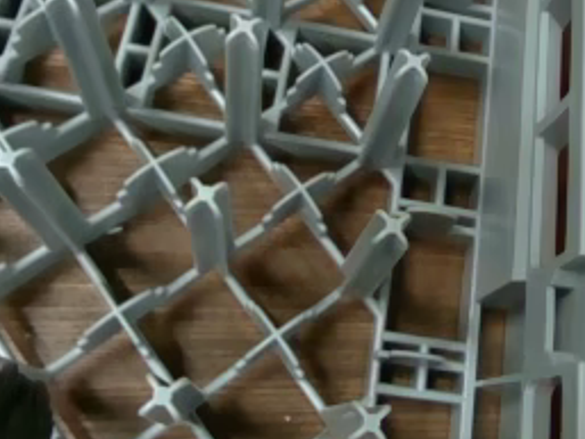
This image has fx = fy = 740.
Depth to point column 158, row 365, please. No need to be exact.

27 centimeters

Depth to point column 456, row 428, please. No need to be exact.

27 centimeters

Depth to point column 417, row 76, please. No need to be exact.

22 centimeters

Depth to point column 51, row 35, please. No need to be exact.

30 centimeters

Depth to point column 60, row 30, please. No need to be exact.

23 centimeters

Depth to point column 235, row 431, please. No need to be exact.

28 centimeters

